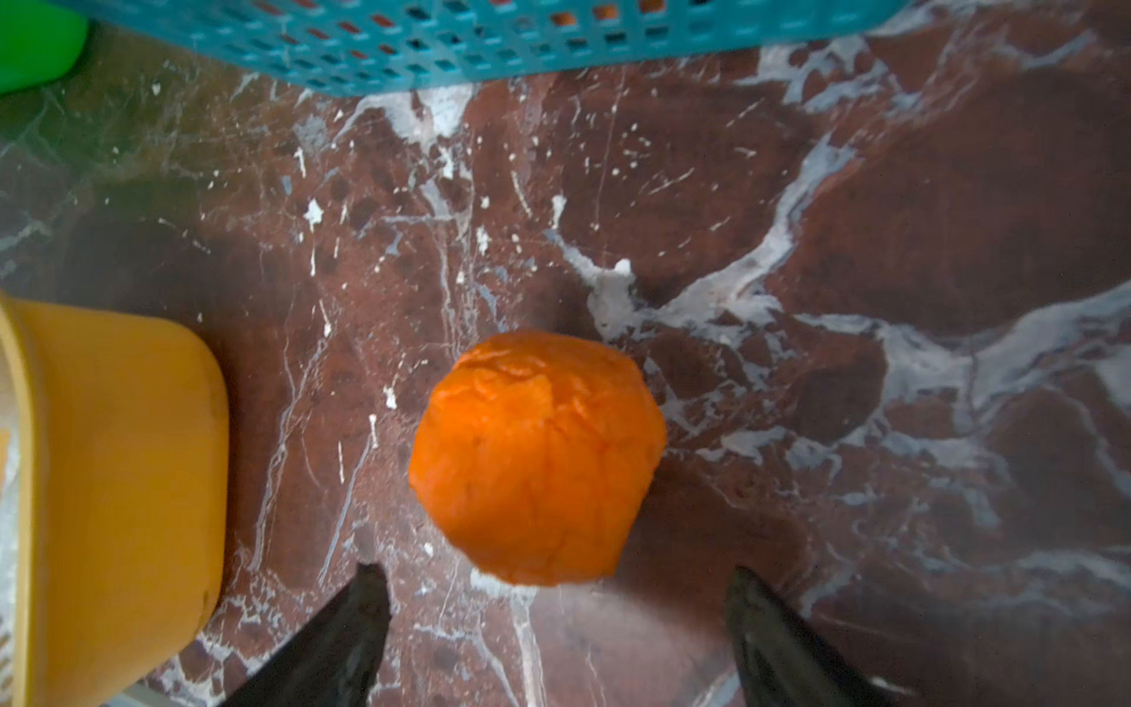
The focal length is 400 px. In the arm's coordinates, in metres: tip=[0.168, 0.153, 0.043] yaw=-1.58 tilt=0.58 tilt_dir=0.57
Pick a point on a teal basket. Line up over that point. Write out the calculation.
Teal basket: at (347, 48)
Where the gripper would land: (554, 583)
Offset right in the image ≈ -0.060 m
Offset up in the image ≈ 0.132 m
Image right, in the arm's axes = (cos(yaw), sin(yaw)) = (cos(-1.58), sin(-1.58)) = (-0.009, -1.000)
Image up, in the arm's axes = (-sin(yaw), cos(yaw)) = (1.000, -0.009)
Move = offset right × image right + offset up × image up = -0.060 × (-0.009, -1.000) + 0.132 × (1.000, -0.009) = (0.133, 0.059) m
Goal = tip + move = (0.168, 0.153) + (0.133, 0.059) = (0.301, 0.212) m
Length of the move = √(0.133² + 0.059²) = 0.145 m
Lined up already (within 0.02 m)? 0.145 ≥ 0.02, so no
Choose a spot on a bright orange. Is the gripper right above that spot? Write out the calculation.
Bright orange: at (539, 435)
Where the gripper would land: (554, 583)
Offset right in the image ≈ 0.004 m
Offset up in the image ≈ 0.036 m
Image right, in the arm's axes = (cos(yaw), sin(yaw)) = (cos(-1.58), sin(-1.58)) = (-0.009, -1.000)
Image up, in the arm's axes = (-sin(yaw), cos(yaw)) = (1.000, -0.009)
Move = offset right × image right + offset up × image up = 0.004 × (-0.009, -1.000) + 0.036 × (1.000, -0.009) = (0.036, -0.004) m
Goal = tip + move = (0.168, 0.153) + (0.036, -0.004) = (0.204, 0.149) m
Length of the move = √(0.036² + (-0.004)²) = 0.036 m
Lined up (within 0.02 m)? 0.036 ≥ 0.02, so no
